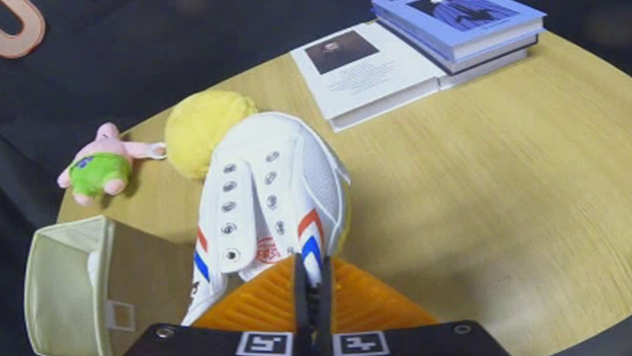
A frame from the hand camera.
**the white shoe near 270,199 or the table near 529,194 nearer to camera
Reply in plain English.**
The white shoe is nearer the lens.

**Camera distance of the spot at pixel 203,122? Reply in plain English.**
Roughly 40.5 centimetres from the viewpoint.

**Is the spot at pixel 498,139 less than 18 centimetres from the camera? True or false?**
False

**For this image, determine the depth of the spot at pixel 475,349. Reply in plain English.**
Roughly 6.7 centimetres from the viewpoint.

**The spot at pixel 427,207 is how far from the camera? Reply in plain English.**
That's 32.5 centimetres.

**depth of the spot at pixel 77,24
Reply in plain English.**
That's 54.8 centimetres.

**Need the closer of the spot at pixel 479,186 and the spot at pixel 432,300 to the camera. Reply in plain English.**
The spot at pixel 432,300 is in front.

